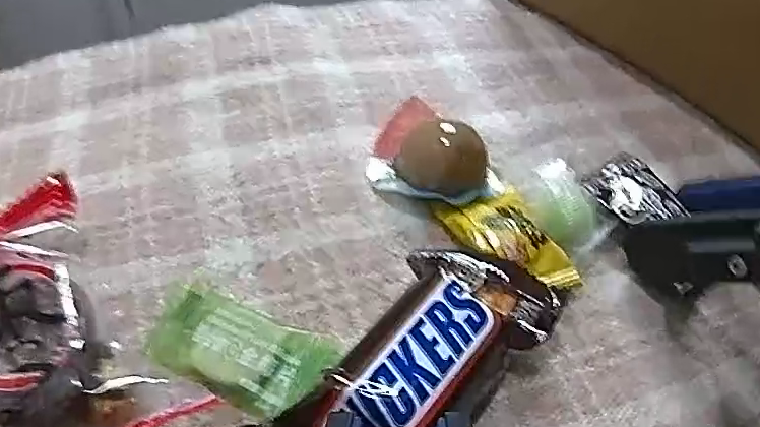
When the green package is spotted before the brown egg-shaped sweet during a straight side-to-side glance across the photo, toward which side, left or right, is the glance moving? right
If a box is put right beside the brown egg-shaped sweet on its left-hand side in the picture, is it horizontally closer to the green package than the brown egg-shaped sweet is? yes
